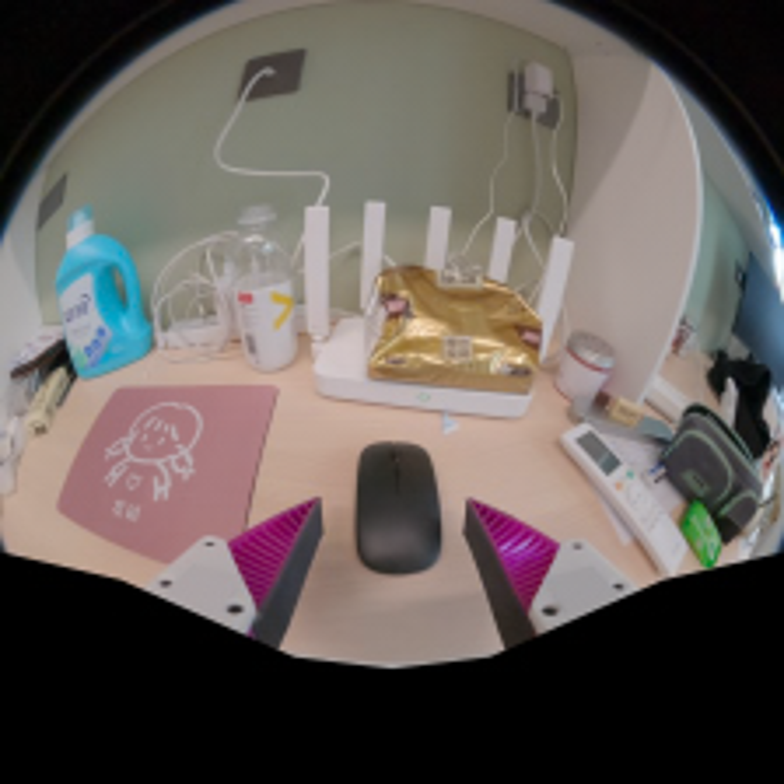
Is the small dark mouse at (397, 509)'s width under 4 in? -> yes
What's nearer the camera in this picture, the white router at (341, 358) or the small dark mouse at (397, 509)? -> the small dark mouse
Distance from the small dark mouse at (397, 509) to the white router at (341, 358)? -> 0.174 m
